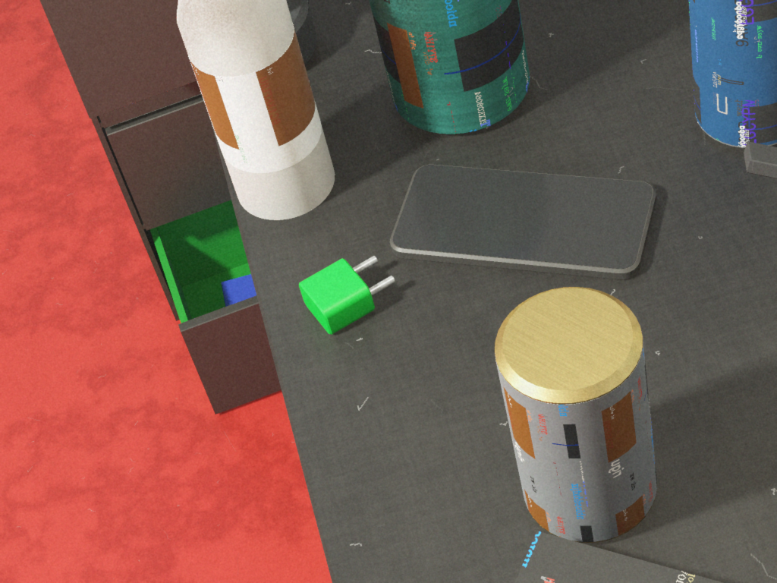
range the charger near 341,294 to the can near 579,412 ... 8.8 inches
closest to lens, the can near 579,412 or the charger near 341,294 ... the can
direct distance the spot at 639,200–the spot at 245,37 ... 9.4 inches
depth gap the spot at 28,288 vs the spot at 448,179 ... 44.9 inches
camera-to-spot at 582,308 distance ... 30.7 inches
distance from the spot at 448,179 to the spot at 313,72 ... 5.7 inches
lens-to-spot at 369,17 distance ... 44.2 inches
